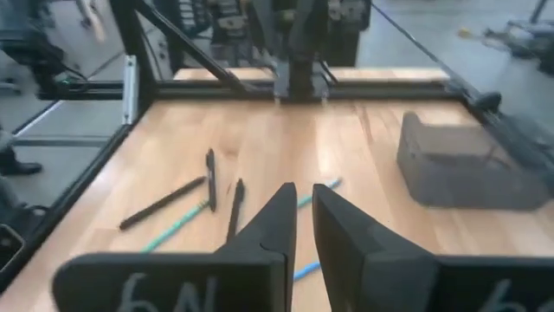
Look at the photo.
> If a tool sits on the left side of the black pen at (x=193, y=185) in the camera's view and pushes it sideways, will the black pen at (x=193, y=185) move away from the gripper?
no
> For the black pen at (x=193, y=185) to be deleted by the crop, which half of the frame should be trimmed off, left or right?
left
